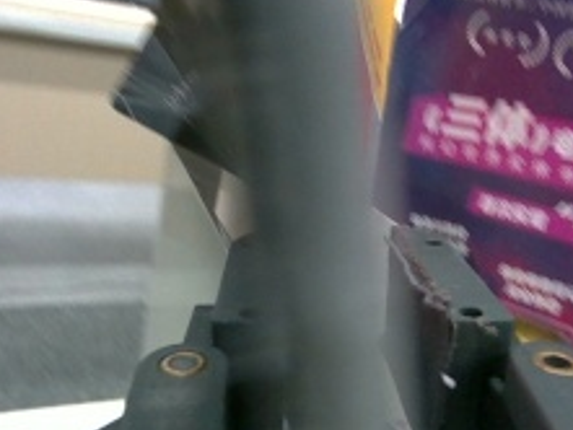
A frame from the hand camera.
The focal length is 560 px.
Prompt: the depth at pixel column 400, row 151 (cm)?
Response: 25.1

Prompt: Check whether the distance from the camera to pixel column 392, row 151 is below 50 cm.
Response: yes

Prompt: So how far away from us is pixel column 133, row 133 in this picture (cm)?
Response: 140.2

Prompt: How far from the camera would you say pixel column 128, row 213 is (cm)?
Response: 204.6

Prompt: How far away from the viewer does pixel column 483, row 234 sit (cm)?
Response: 23.0

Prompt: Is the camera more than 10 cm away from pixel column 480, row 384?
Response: no

